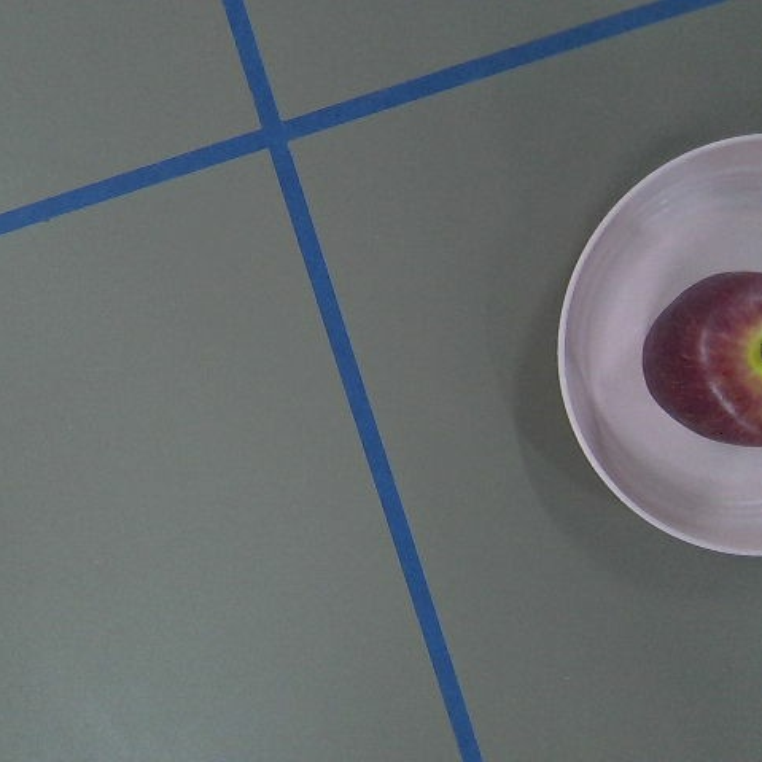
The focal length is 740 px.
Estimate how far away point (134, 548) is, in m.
0.385
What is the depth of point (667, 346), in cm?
32.8
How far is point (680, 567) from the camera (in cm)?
38.1
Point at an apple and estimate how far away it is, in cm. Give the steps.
Pixel: (745, 357)
Endpoints: (739, 272), (739, 444)
Size in pixels = 444 - 272 = 172 px
True size ~ 7.3 cm
Distance = focal length * true size / size in pixels = 740 * 7.3 / 172 = 31.4 cm
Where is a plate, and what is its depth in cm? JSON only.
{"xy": [608, 325], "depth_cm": 36.5}
